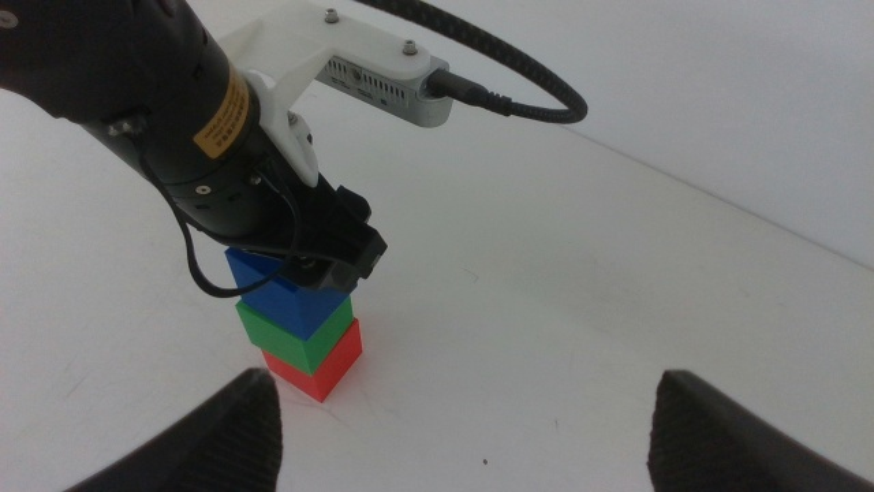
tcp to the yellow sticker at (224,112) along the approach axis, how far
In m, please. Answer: approximately 0.111 m
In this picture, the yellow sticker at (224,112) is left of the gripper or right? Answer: left
